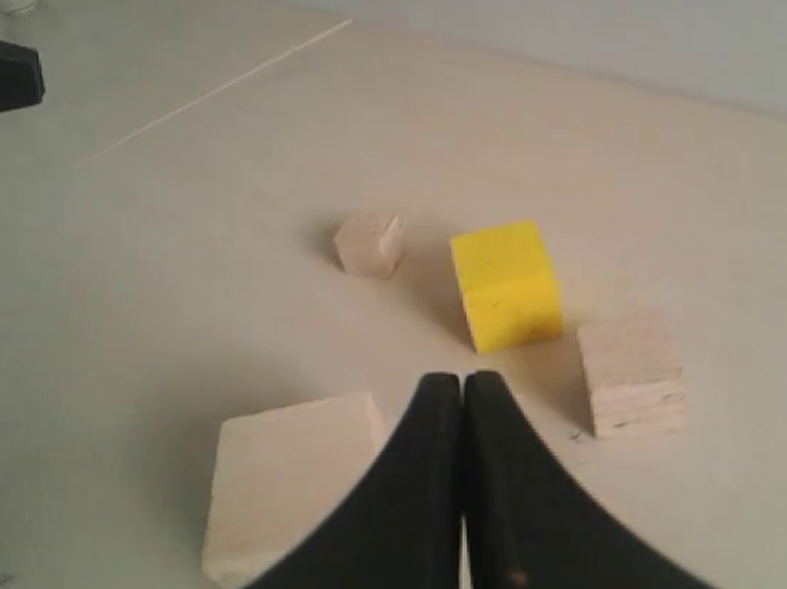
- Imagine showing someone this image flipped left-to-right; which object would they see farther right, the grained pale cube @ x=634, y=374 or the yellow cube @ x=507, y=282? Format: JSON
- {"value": "the yellow cube"}
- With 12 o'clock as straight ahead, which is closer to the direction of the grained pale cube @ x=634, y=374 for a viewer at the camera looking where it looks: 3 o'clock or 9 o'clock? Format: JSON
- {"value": "3 o'clock"}
